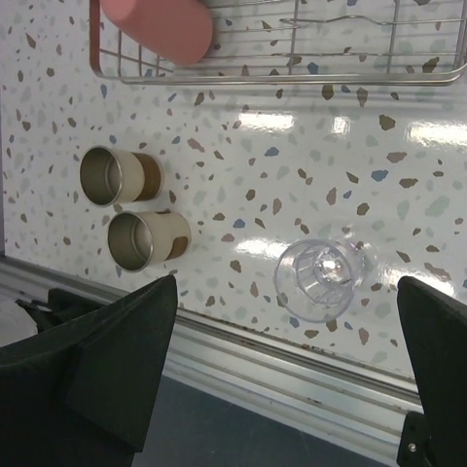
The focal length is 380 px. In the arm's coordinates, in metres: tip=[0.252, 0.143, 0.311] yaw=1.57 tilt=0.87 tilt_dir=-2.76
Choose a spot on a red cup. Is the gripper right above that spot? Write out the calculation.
Red cup: pixel (161, 27)
Spot straight below the gripper: (399, 234)
Gap right in the image ≈ -0.231 m
Gap up in the image ≈ 0.218 m
Image right, in the arm's axes = (cos(yaw), sin(yaw)) = (cos(1.57), sin(1.57)) = (0.001, 1.000)
Image up, in the arm's axes = (-sin(yaw), cos(yaw)) = (-1.000, 0.001)
Move = gap right * image right + gap up * image up = -0.231 * (0.001, 1.000) + 0.218 * (-1.000, 0.001) = (-0.218, -0.231) m
New position = tip + move = (0.252, 0.143) + (-0.218, -0.231) = (0.034, -0.088) m
Length of the move = sqrt((-0.218)^2 + (-0.231)^2) = 0.318 m
Lined up (within 0.02 m)? 0.318 >= 0.02, so no
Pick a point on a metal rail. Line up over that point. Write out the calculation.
Metal rail: pixel (263, 360)
Spot straight below the gripper: (399, 234)
Gap right in the image ≈ -0.174 m
Gap up in the image ≈ -0.175 m
Image right, in the arm's axes = (cos(yaw), sin(yaw)) = (cos(1.57), sin(1.57)) = (0.001, 1.000)
Image up, in the arm's axes = (-sin(yaw), cos(yaw)) = (-1.000, 0.001)
Move = gap right * image right + gap up * image up = -0.174 * (0.001, 1.000) + (-0.175) * (-1.000, 0.001) = (0.175, -0.174) m
New position = tip + move = (0.252, 0.143) + (0.175, -0.174) = (0.427, -0.031) m
Length of the move = sqrt(0.175^2 + (-0.174)^2) = 0.247 m
Lined up already (within 0.02 m)? 0.247 >= 0.02, so no
